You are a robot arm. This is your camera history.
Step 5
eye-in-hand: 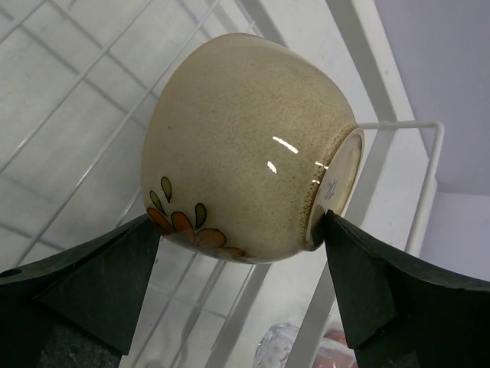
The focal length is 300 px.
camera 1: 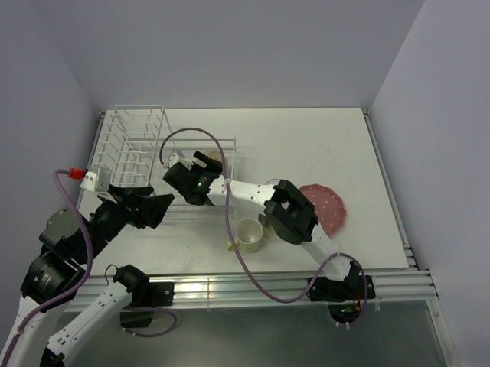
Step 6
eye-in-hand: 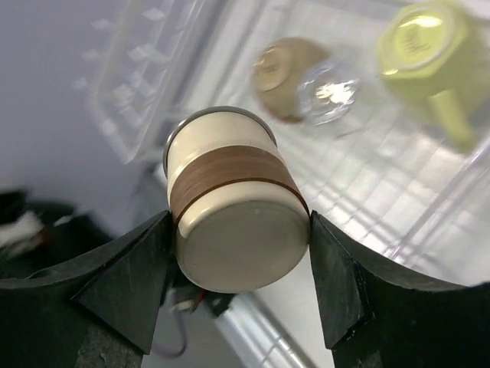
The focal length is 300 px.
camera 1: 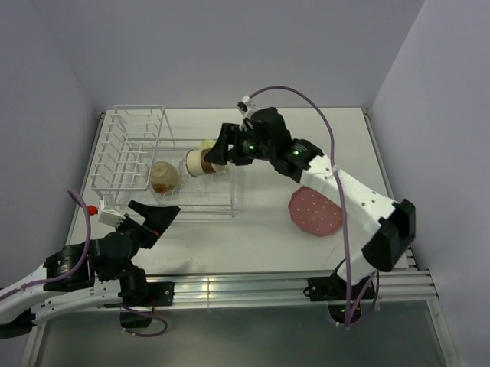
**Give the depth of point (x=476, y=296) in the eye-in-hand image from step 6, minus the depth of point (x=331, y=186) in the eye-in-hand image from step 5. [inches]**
-3.4 in

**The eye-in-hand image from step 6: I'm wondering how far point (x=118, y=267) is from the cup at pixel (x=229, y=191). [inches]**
2.1 in

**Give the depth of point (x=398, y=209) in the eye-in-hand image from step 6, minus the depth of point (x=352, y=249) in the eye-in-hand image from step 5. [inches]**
10.2 in

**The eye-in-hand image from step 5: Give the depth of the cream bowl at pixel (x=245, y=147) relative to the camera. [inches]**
4.1 in

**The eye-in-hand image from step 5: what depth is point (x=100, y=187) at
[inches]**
7.1 in

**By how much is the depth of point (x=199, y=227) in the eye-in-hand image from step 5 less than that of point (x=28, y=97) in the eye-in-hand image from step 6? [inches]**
15.6 in

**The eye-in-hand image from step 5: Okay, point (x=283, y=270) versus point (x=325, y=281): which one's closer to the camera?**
Point (x=325, y=281)

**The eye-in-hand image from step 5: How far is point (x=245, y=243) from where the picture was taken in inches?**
4.4 in

